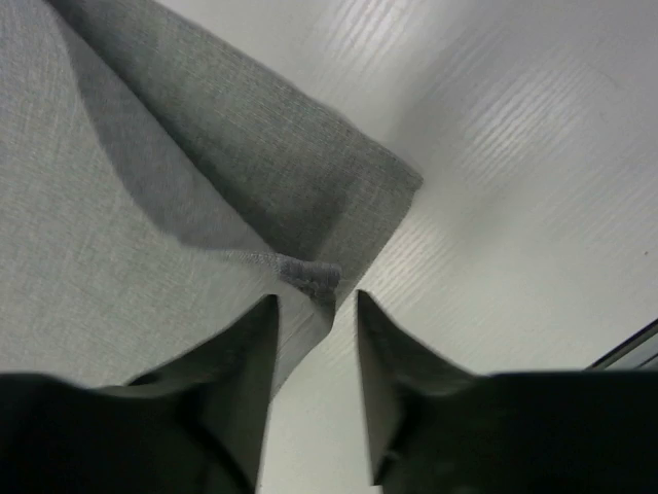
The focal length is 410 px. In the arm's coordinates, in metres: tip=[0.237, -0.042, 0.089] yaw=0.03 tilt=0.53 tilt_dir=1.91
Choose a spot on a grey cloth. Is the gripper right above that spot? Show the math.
Grey cloth: pixel (129, 261)
Where the gripper would land: (343, 242)
Offset right in the picture ≈ -0.123 m
Offset up in the picture ≈ -0.016 m
Picture right, in the arm's axes = (cos(yaw), sin(yaw)) = (cos(0.03), sin(0.03)) = (1.000, 0.030)
Picture up, in the arm's axes = (-sin(yaw), cos(yaw)) = (-0.030, 1.000)
Move = offset right · picture right + offset up · picture up = -0.123 · (1.000, 0.030) + (-0.016) · (-0.030, 1.000) = (-0.123, -0.020) m
Target = tip + move = (0.237, -0.042) + (-0.123, -0.020) = (0.114, -0.062) m
Distance to move = √((-0.123)² + (-0.020)²) = 0.125 m
Lined up (within 0.02 m)? 0.125 ≥ 0.02, so no
